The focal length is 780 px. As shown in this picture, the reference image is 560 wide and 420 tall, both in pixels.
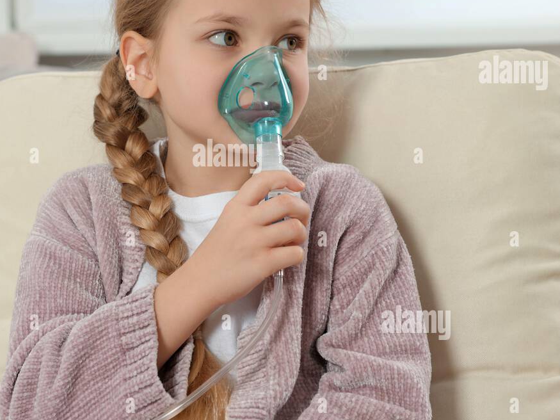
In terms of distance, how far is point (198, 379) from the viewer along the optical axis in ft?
2.96

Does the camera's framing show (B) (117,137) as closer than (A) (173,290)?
No

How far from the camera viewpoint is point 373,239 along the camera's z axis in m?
0.95

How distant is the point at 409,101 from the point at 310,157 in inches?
6.4

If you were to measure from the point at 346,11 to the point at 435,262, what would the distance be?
169cm

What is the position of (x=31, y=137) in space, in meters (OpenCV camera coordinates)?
(-0.37, -0.11, 1.14)

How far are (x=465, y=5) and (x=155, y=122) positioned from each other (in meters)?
1.73

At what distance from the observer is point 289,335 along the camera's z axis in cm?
90

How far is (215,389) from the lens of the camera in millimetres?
906

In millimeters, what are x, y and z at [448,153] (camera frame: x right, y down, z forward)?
(219, -73, 1032)

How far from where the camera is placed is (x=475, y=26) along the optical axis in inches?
102

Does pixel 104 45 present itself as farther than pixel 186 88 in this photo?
Yes

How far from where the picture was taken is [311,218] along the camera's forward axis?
97 centimetres

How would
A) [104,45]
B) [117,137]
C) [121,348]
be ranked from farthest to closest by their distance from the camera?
[104,45] → [117,137] → [121,348]

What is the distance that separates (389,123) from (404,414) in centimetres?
40

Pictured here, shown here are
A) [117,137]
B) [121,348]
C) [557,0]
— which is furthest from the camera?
[557,0]

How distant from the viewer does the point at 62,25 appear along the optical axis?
9.06ft

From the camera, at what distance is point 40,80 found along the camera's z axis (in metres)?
1.18

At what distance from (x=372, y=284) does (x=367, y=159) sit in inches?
8.6

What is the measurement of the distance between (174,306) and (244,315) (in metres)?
0.12

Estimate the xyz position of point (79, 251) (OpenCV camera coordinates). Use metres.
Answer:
(-0.24, 0.05, 0.94)

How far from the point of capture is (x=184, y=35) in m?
0.93

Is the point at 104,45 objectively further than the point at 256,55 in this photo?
Yes
